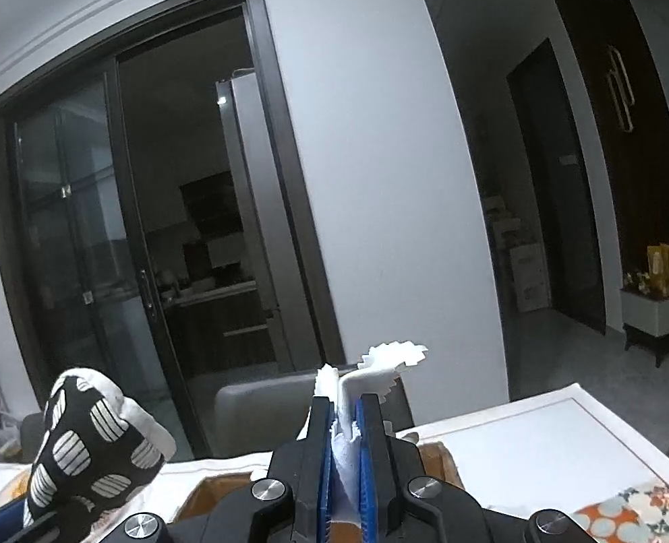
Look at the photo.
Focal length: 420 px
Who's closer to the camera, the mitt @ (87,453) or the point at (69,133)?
The mitt @ (87,453)
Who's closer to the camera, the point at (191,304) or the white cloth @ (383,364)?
The white cloth @ (383,364)
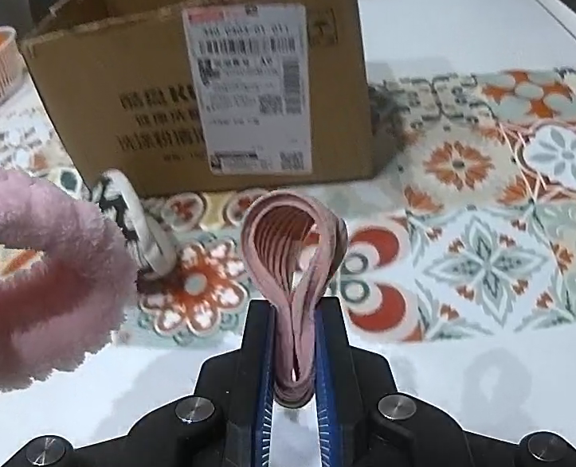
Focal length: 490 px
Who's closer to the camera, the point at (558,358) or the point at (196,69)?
The point at (558,358)
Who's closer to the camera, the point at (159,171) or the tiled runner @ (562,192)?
The tiled runner @ (562,192)
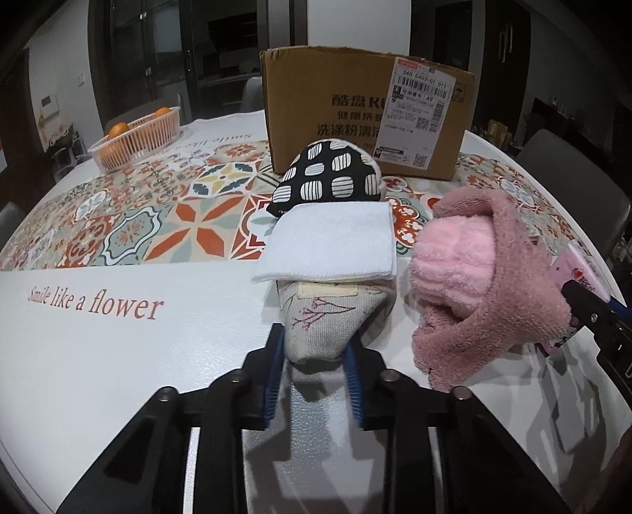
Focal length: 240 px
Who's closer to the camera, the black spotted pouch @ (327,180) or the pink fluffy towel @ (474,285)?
The pink fluffy towel
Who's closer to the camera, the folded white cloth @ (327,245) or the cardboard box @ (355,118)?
The folded white cloth
